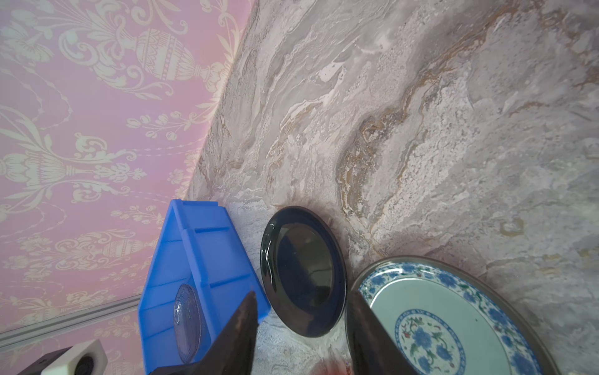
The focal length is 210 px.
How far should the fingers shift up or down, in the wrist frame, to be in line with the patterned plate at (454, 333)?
9.2 centimeters down
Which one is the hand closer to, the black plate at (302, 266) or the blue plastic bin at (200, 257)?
The black plate
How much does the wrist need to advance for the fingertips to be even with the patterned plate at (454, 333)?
4.2 centimeters
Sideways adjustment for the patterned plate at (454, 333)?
12.7 centimeters right
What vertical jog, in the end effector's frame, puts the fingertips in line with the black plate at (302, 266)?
13.0 centimeters down
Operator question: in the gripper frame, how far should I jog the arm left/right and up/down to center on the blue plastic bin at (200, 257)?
14.5 centimeters left, then 13.6 centimeters down
